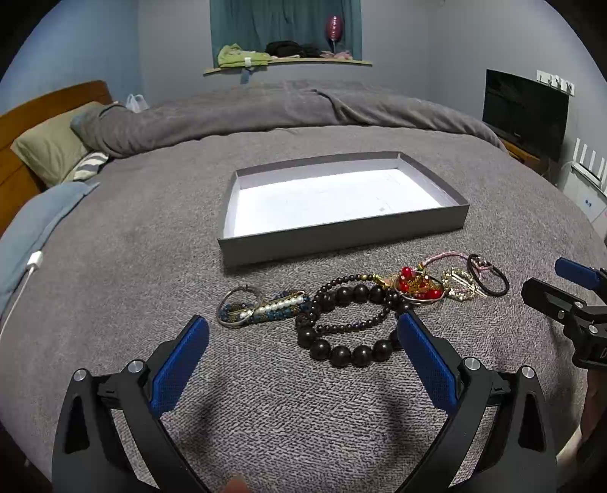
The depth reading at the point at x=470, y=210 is 28.0 centimetres.
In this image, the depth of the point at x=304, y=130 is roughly 63.9 centimetres.
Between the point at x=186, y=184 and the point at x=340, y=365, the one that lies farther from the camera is the point at x=186, y=184.
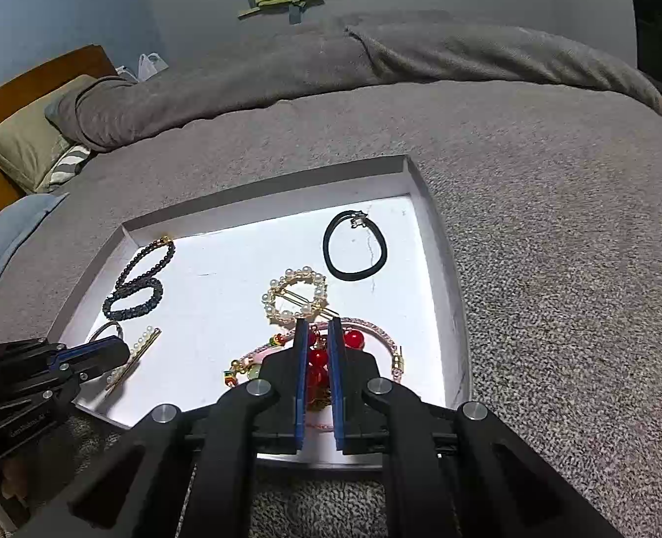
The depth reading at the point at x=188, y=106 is 59.6 centimetres.
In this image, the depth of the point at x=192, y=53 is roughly 165.8 centimetres.
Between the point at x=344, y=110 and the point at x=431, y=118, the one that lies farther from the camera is the point at x=344, y=110.
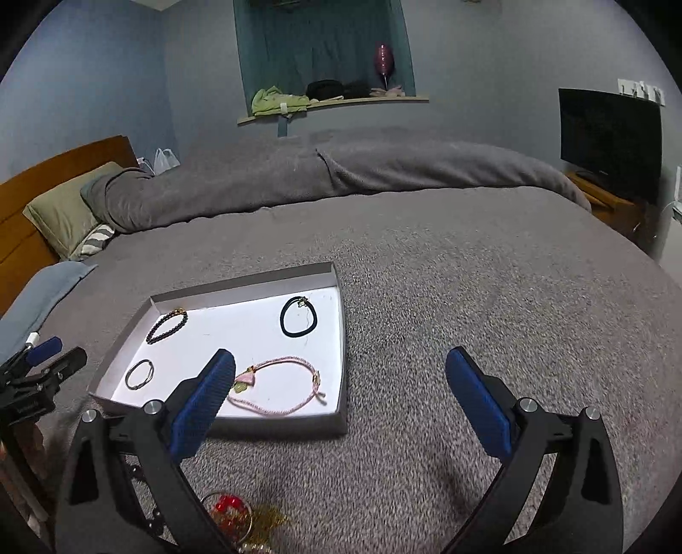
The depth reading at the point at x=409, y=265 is 34.0 centimetres.
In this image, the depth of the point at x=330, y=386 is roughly 20.4 centimetres.
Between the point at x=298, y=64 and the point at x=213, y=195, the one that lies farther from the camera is the point at x=298, y=64.
